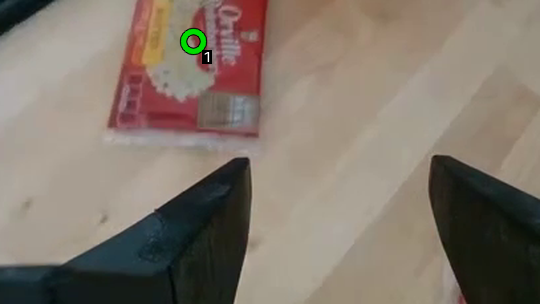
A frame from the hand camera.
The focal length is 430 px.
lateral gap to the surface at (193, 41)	left: 9.5 cm
